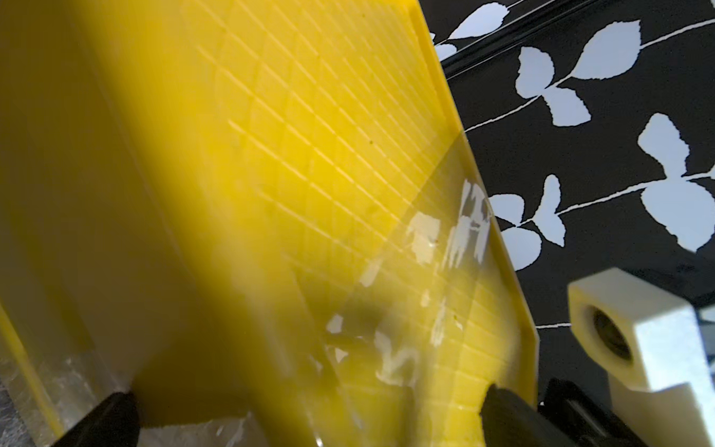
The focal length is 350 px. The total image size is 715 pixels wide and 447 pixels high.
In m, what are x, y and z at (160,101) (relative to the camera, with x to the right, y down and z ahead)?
(-0.034, -0.020, 0.056)

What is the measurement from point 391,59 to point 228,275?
131mm

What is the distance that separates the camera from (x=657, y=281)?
128 millimetres

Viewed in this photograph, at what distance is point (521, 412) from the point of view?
0.293ft

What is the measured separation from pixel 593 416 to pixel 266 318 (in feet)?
0.557

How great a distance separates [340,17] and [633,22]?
0.723 m

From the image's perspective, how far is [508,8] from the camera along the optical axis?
0.651m

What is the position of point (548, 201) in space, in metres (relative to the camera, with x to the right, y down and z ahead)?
(0.341, -0.040, 0.708)

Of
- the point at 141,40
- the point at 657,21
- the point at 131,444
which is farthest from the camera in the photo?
the point at 657,21

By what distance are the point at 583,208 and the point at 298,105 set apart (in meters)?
0.713

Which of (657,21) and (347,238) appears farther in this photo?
(657,21)

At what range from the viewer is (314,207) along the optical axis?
0.092 metres

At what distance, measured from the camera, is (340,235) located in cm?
10.1

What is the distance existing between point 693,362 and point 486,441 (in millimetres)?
71

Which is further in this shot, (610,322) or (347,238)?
(610,322)

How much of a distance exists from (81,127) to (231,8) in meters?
0.042

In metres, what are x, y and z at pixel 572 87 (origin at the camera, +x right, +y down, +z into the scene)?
(0.374, -0.228, 0.683)

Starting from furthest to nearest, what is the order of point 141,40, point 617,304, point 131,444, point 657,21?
point 657,21 → point 617,304 → point 131,444 → point 141,40

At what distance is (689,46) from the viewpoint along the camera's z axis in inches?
23.95

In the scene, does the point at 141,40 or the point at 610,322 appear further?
the point at 610,322

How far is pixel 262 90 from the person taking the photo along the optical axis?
3.30 inches

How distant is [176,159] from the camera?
2.24 inches

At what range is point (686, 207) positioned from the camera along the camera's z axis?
0.619 meters
